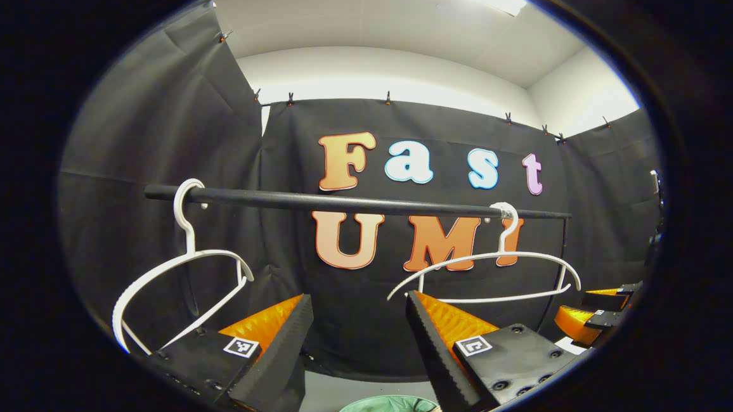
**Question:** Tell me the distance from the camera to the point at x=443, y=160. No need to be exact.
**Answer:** 101 cm

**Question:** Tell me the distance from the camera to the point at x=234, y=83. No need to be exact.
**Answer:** 60 cm

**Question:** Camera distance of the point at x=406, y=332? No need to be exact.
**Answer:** 90 cm

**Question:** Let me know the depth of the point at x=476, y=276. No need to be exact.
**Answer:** 91 cm

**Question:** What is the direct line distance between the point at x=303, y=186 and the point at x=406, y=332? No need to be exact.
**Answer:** 107 cm

